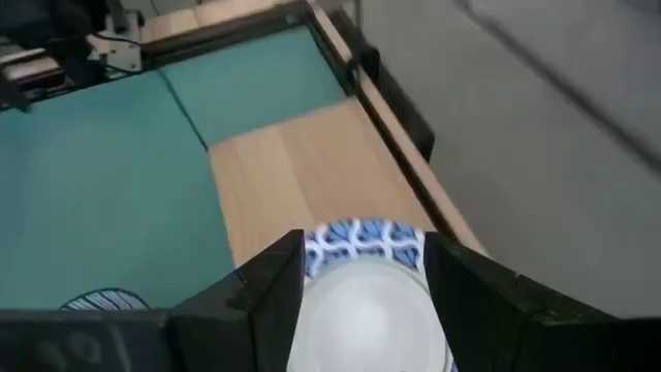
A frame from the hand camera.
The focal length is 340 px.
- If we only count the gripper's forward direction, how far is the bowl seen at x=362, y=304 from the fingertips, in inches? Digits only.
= 4.8
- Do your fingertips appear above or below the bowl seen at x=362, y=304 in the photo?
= above
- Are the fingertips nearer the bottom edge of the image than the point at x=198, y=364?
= no
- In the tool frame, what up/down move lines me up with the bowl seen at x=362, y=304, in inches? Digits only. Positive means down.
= 4.9
